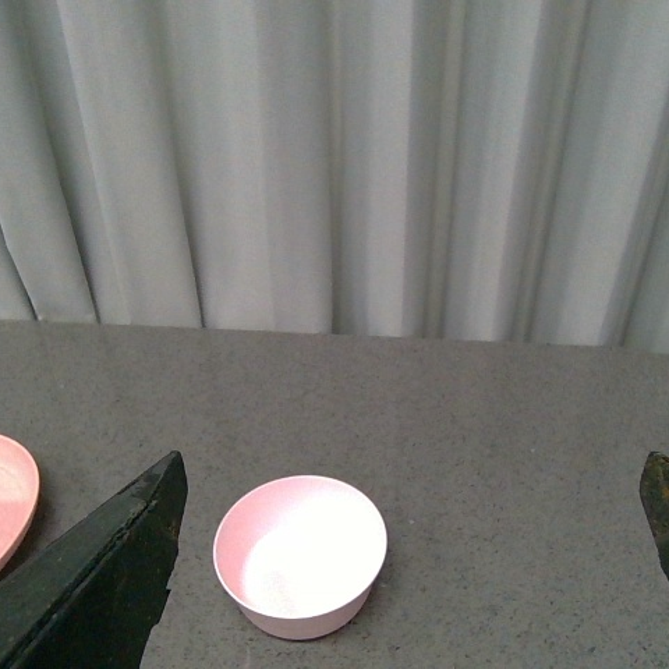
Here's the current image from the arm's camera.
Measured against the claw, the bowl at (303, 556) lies left.
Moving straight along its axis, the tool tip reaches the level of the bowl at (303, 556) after 0.211m.
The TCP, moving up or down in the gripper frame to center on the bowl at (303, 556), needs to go 0.289m down.
